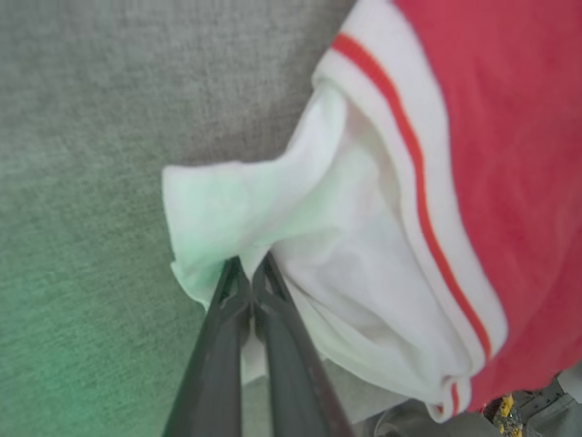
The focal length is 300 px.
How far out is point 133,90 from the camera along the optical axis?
62mm

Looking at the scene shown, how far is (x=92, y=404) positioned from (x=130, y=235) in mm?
57

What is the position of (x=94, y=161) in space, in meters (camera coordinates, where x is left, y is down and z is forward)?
(0.046, -0.013, 0.063)

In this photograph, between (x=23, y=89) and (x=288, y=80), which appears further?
(x=288, y=80)

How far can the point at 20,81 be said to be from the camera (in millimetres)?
54

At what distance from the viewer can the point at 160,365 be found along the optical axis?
0.092 m

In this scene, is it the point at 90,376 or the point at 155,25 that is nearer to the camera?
the point at 155,25

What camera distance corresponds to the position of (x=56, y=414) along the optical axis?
7.8 cm

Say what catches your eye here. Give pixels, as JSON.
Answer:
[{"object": "white sleeve", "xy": [326, 255]}]

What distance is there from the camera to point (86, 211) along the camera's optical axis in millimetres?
65

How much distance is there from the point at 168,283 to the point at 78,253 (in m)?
0.026

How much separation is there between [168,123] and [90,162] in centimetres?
2.0

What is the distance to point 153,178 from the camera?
7.1 cm

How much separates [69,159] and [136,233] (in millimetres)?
24

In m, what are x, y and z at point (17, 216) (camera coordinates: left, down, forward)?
(0.064, 0.000, 0.060)

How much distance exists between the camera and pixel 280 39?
7.3cm

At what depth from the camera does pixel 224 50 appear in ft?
0.221
